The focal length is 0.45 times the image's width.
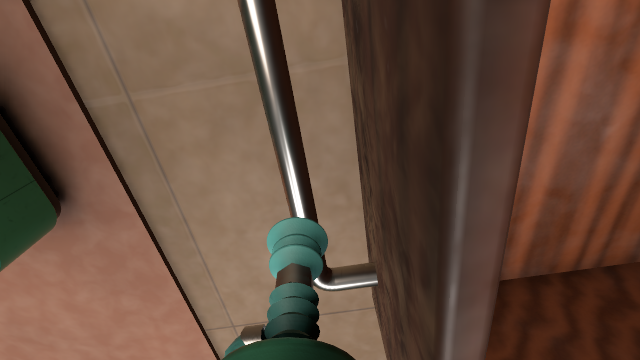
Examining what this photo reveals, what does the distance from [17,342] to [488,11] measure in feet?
3.480

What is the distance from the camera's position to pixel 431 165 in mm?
93

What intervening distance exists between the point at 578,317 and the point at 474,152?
16.82 inches

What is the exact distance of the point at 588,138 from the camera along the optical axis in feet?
1.057

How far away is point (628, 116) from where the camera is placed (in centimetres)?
31.2

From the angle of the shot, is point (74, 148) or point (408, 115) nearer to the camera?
point (408, 115)

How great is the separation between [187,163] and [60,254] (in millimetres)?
333

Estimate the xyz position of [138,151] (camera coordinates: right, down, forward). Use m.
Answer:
(-0.302, -0.047, 0.497)

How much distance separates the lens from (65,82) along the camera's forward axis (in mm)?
431

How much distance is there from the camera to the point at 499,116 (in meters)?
0.073

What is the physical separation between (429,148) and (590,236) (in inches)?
17.39

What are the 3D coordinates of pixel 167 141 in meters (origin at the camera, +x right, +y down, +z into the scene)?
(-0.251, -0.063, 0.491)

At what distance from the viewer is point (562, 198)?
1.175ft

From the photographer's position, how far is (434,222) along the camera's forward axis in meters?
0.099

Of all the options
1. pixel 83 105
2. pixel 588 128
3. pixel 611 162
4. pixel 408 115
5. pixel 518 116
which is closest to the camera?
pixel 518 116

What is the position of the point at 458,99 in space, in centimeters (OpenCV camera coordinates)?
(3.4, -2.0, 7.3)

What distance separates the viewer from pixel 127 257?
58.8cm

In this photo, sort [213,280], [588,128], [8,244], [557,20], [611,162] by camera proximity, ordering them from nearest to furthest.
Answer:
[557,20] → [588,128] → [611,162] → [8,244] → [213,280]

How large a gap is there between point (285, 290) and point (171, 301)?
68.0 centimetres

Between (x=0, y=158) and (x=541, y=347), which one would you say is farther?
(x=0, y=158)

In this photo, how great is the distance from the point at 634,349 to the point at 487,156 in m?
0.424

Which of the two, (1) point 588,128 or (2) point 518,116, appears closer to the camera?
(2) point 518,116

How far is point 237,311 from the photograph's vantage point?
0.690m
